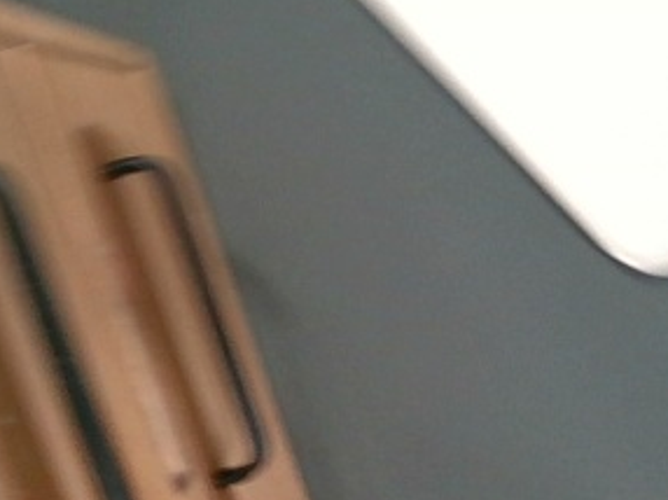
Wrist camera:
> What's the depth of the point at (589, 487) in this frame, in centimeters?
Somewhere near 53.4cm.
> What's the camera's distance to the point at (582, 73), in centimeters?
51.5cm, roughly.
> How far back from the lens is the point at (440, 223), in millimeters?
I'd estimate 540mm.
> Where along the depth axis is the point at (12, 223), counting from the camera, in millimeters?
The depth is 305mm.
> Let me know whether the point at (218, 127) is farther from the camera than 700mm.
no
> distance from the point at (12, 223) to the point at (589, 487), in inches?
Looks like 14.9in.
